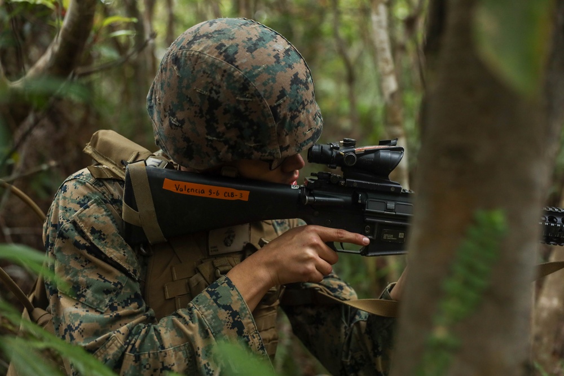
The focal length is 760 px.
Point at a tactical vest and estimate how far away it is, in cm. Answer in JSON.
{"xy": [185, 252], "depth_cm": 121.4}
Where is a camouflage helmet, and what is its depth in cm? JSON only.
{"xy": [233, 96], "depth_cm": 112.5}
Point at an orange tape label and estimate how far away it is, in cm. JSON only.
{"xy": [205, 190], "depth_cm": 117.1}
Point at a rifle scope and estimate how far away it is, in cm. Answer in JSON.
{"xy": [358, 156], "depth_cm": 122.2}
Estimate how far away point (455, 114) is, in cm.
64.5
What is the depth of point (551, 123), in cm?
65.6
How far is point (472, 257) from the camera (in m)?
0.647
